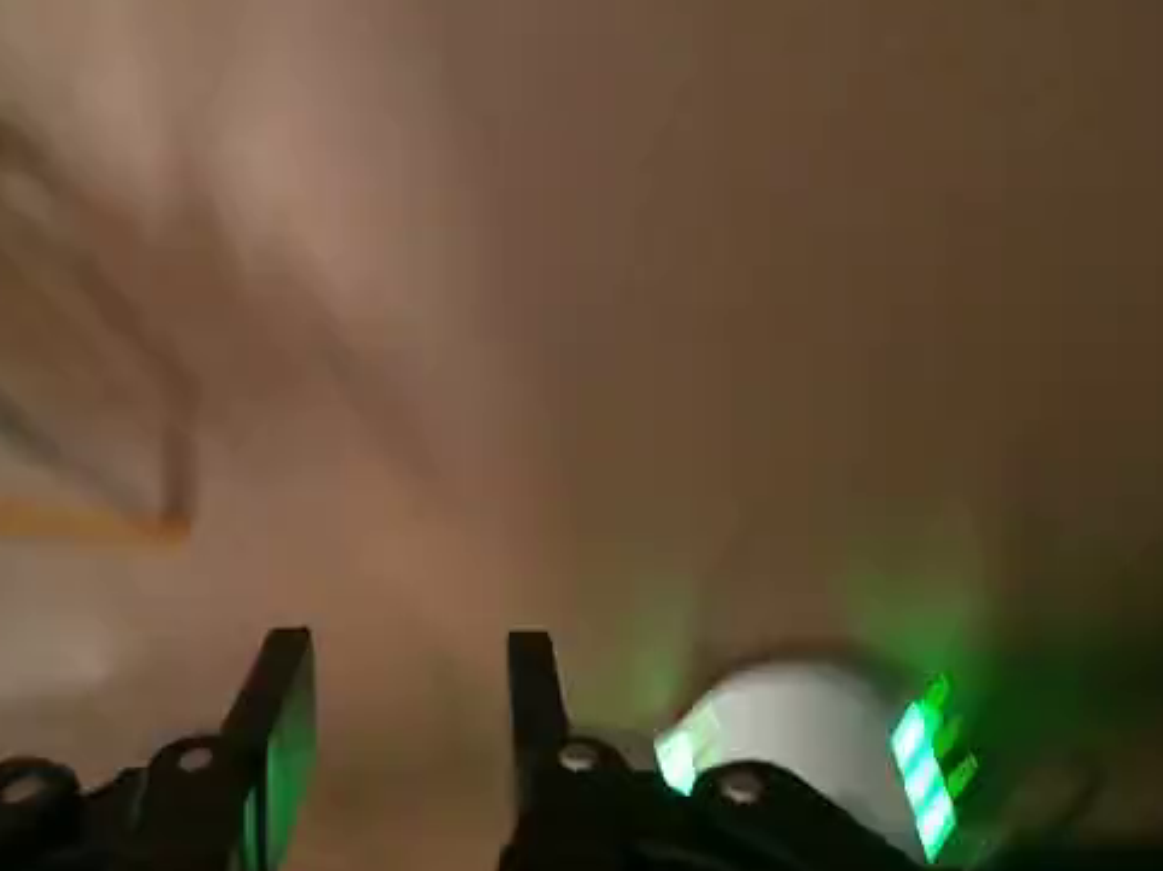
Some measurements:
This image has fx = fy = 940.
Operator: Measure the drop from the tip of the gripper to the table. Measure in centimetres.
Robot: The tips are 30.3 centimeters up.
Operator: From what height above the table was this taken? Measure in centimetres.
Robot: It's 40.6 centimeters up.
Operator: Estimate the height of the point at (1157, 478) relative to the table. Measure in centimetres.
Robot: Its height is 0.0 centimeters.
